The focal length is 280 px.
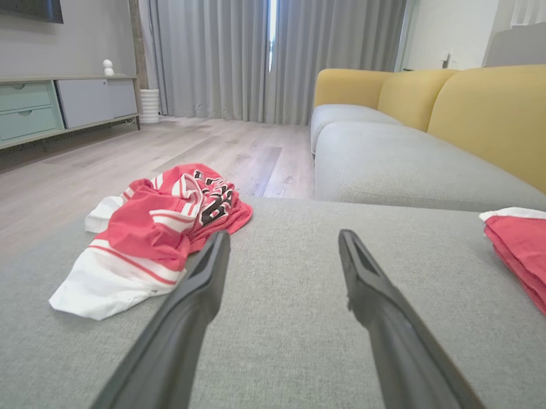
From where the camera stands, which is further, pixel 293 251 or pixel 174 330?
pixel 293 251

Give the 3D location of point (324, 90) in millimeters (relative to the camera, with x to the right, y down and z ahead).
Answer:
(507, -1116, 2748)

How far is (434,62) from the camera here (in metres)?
2.241

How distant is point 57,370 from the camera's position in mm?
190

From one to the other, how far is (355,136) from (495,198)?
1.920 feet

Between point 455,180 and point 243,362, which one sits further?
point 455,180

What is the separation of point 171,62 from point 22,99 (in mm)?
2271

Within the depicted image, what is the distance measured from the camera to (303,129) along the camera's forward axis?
3.400 m

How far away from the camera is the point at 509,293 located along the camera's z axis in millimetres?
255

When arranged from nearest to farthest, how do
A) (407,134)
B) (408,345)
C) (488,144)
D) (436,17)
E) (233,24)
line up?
(408,345) → (488,144) → (407,134) → (436,17) → (233,24)

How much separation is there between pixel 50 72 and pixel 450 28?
3.066m

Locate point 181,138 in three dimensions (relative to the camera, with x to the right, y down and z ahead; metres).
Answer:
(-0.846, -0.612, 2.628)

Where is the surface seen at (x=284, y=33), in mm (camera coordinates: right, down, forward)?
(135, -2026, 3347)

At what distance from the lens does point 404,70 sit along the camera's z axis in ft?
9.667

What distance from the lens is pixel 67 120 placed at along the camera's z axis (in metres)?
1.958

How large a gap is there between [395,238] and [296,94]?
3.549 metres

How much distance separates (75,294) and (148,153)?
81.23 inches

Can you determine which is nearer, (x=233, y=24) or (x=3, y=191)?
(x=3, y=191)

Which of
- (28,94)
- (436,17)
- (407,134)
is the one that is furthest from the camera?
(436,17)

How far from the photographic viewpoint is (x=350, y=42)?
3308 millimetres

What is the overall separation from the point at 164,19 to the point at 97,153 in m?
2.314

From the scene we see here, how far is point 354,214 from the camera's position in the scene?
42.3cm

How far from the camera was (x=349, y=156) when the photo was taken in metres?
0.867
